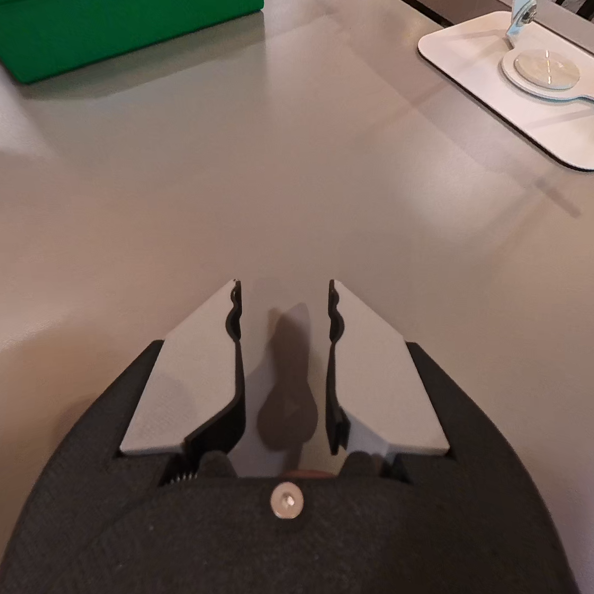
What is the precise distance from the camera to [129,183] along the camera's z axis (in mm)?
213

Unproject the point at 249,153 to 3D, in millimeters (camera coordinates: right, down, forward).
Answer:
(-40, -118, 236)

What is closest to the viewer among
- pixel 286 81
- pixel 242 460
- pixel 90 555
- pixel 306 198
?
pixel 90 555

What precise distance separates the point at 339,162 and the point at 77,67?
26.1 cm

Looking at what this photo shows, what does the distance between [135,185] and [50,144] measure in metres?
0.085

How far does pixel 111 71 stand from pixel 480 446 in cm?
38.6

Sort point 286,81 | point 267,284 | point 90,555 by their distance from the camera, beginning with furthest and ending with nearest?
point 286,81, point 267,284, point 90,555

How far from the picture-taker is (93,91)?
0.834 feet

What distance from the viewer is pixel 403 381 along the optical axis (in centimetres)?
7.8

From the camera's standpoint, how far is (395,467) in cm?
6.1

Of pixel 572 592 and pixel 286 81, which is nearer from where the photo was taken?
pixel 572 592

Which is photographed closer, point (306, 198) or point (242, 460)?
point (242, 460)

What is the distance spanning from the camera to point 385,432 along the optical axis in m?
0.064

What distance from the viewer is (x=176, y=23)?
286 millimetres

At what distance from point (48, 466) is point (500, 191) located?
312 mm

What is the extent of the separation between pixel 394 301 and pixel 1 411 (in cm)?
23.6

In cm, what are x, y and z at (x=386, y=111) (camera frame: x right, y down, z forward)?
(8.4, -17.2, 27.3)

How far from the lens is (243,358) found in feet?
0.538

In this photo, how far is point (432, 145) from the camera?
25.8 cm

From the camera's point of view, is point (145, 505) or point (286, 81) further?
point (286, 81)

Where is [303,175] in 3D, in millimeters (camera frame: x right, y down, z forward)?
(5, -98, 231)

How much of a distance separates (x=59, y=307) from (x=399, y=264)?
0.225 m

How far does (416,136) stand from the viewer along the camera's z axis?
10.31 inches
